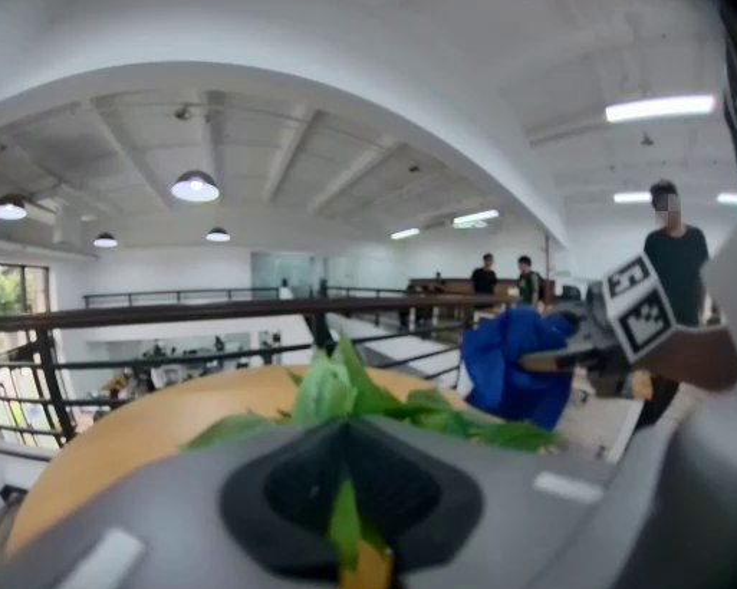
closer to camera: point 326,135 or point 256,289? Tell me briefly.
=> Should be point 326,135.
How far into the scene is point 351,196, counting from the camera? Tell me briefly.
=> The depth is 5.59 meters.
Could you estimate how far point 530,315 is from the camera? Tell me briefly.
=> About 0.23 meters.
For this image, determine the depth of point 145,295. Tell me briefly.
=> Somewhere near 4.02 meters.
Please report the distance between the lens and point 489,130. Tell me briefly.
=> Depth: 1.96 meters.
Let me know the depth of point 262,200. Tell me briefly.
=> About 5.60 meters from the camera.
